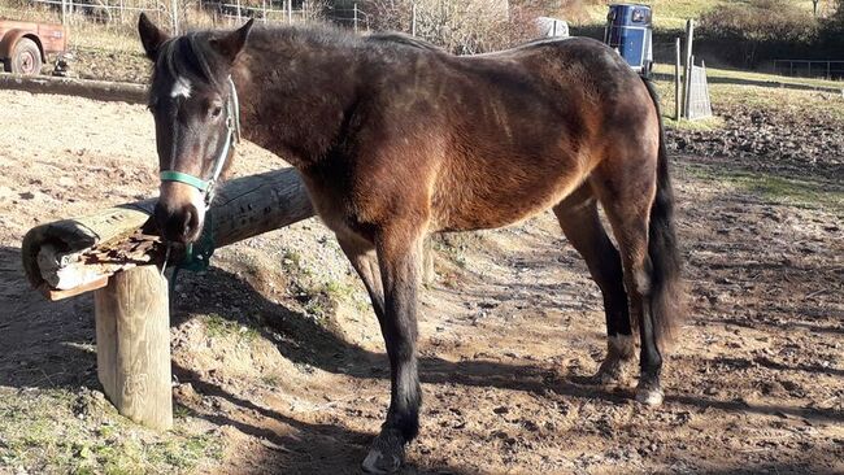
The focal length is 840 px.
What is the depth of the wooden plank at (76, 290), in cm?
348.2
